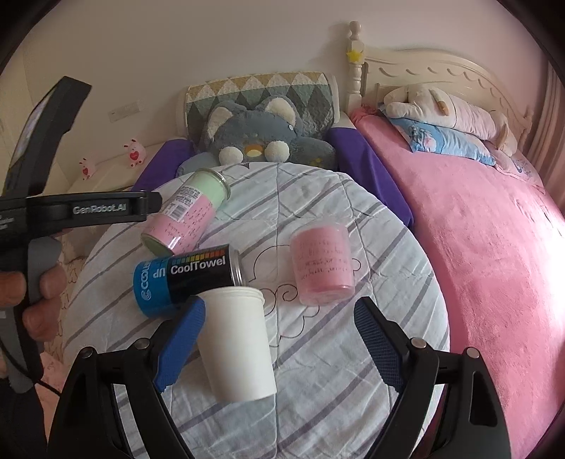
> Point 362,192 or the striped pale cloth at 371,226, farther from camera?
Point 362,192.
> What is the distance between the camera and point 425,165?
~0.633 m.
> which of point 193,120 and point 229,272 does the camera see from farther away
Point 193,120.
